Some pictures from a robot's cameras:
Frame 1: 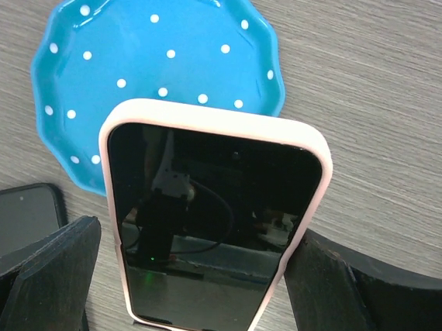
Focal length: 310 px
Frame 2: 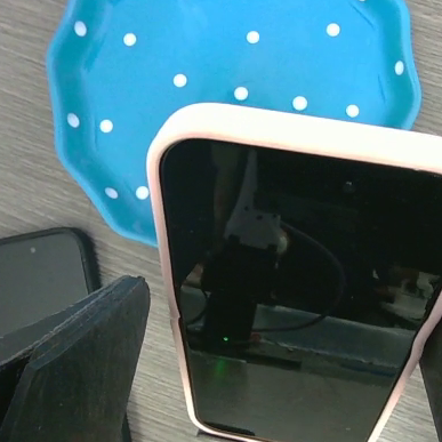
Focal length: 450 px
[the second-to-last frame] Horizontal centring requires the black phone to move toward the right.
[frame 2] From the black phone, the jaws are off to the right as seen in the photo.
